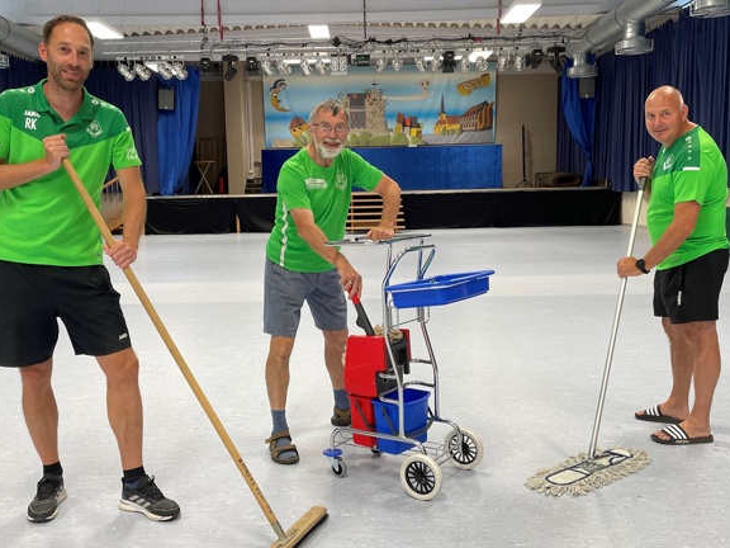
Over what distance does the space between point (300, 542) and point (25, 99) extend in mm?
1548

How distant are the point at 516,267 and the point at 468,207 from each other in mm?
7377

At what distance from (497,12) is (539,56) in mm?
1121

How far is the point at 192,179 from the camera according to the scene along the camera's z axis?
63.2ft

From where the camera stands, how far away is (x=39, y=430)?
2574 millimetres

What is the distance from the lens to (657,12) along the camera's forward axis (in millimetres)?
11284

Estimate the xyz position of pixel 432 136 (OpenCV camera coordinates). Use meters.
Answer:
(1.55, -3.16, 18.16)

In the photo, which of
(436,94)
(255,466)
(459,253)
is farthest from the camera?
(436,94)

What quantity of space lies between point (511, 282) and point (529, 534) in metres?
5.71

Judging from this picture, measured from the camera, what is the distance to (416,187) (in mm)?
17488

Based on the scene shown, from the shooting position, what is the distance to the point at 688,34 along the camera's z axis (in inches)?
518

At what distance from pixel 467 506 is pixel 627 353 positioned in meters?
2.49

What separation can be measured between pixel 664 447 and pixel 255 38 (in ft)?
46.0

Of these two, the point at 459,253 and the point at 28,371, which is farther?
the point at 459,253

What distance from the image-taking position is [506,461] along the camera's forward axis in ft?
9.81

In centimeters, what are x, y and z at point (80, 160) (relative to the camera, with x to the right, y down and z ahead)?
(-88, -35, 240)

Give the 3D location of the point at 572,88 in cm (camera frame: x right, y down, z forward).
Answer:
(454, -407, 1750)

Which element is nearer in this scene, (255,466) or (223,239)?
(255,466)

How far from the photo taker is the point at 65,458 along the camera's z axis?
9.97 feet

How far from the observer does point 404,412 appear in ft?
9.17

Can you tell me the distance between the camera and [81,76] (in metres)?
2.33

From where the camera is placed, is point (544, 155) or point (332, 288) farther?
point (544, 155)

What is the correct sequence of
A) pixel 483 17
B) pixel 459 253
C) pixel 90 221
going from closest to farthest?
pixel 90 221, pixel 459 253, pixel 483 17
